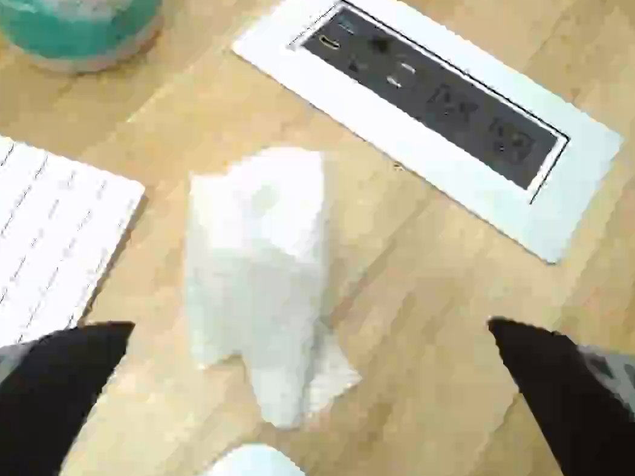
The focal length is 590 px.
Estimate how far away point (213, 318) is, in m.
0.28
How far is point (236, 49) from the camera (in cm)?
39.2
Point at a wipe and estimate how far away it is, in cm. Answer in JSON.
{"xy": [257, 250], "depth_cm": 24.9}
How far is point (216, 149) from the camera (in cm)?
34.9
